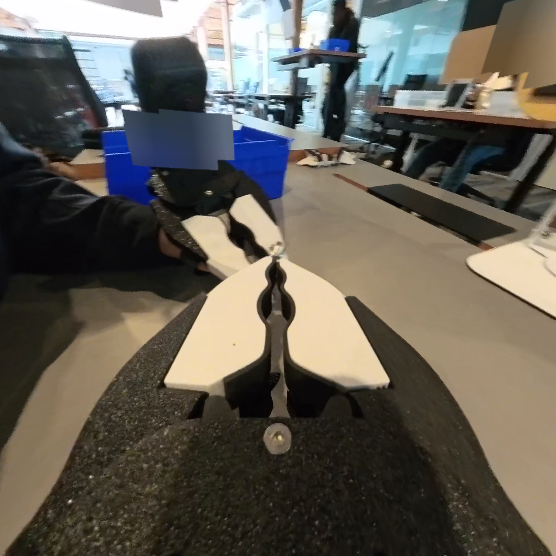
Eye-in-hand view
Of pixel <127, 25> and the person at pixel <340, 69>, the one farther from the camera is pixel <127, 25>.
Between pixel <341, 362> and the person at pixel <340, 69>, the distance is 377 cm.
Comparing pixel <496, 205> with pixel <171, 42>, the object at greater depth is pixel <496, 205>.
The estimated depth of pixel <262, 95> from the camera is 387 cm.
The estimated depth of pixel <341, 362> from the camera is 7 cm.
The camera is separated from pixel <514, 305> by 24 cm.
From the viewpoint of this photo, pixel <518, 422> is 16 cm away.
